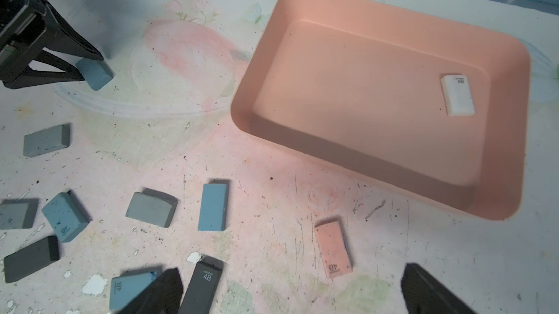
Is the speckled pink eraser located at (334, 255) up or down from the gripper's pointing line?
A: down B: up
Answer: A
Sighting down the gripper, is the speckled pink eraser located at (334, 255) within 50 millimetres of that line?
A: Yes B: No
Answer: B
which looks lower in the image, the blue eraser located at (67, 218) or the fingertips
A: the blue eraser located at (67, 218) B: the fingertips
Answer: B
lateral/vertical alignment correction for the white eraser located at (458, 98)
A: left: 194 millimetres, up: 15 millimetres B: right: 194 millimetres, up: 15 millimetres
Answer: B
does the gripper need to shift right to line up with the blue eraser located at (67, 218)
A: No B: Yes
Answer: A
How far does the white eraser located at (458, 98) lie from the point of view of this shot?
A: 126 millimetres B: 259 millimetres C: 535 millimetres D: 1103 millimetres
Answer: B
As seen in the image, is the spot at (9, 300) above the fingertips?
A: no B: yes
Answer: A
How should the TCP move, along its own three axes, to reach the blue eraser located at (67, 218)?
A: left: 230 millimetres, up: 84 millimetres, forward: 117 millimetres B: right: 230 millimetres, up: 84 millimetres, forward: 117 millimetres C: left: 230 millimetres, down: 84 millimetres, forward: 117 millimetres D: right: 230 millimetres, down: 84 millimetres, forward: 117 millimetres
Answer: C
